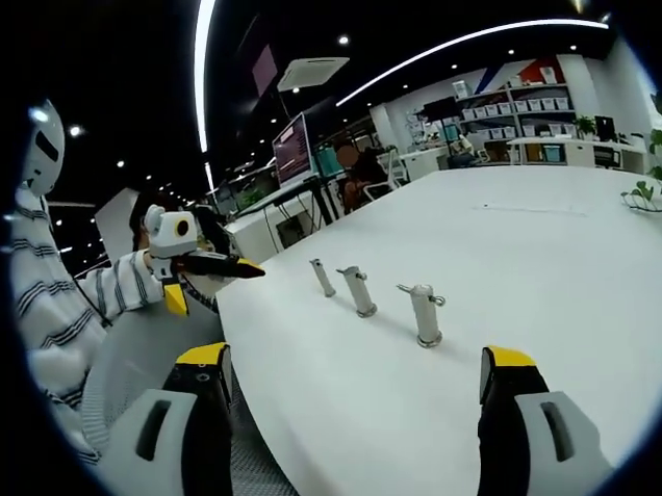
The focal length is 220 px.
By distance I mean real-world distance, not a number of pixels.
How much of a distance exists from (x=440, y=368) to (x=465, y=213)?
0.393 m

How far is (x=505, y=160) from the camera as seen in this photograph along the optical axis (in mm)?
3401

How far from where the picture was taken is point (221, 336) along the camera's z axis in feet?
1.256

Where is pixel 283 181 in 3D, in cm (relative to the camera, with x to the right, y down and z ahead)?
(-21.8, -30.4, 96.4)

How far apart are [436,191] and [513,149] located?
256.2 cm

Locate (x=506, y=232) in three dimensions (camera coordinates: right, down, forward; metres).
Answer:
(0.304, -0.029, 0.296)

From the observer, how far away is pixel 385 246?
1.420 ft

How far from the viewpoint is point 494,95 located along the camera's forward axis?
2.891 meters

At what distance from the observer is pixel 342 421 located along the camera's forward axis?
144mm

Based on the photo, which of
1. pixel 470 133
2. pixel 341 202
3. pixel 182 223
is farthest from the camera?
pixel 470 133

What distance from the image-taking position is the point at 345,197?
2.491 metres

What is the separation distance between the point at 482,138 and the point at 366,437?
18.160 feet

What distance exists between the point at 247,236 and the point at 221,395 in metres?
2.079

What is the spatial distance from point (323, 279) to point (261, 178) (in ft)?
17.675

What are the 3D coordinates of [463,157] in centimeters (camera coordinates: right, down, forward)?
(218.6, -153.6, 298.4)

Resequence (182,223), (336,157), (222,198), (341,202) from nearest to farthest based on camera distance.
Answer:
(182,223)
(336,157)
(341,202)
(222,198)

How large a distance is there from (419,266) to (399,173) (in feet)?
11.590

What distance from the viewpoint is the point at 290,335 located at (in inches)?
11.25

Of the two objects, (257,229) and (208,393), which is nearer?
(208,393)

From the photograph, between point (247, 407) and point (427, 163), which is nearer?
point (247, 407)

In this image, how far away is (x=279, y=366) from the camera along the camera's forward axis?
0.235 meters

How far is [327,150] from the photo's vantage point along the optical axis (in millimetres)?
1904

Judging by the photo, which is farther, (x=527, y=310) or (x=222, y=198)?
(x=222, y=198)
